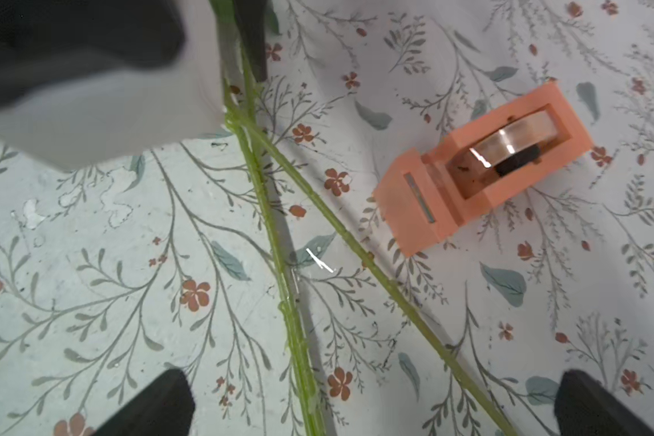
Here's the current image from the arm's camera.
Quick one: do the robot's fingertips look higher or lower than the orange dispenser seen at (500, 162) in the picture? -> lower
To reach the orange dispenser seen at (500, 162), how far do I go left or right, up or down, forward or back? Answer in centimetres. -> 6 centimeters right; 0 centimeters up; 12 centimeters forward
